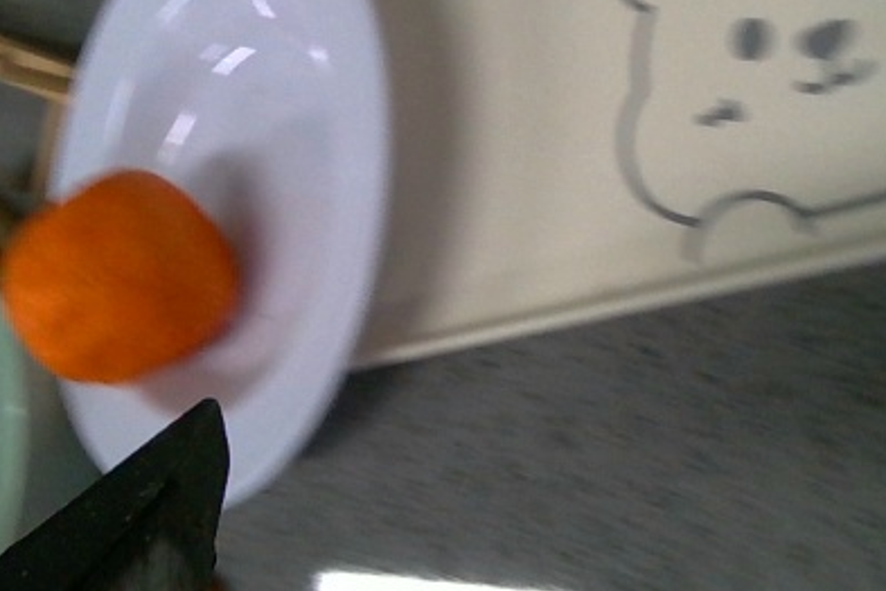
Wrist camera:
Input: Would a 100 mm advance of the TCP along its approach vector fall short of the orange? Yes or no?
Output: yes
Input: What is the separation between the fingertips and the large white deep plate @ (233, 66), in millimeters? Digits only.
Output: 300
Input: Lateral offset, tool tip to the orange, in millimeters?
Output: left by 132
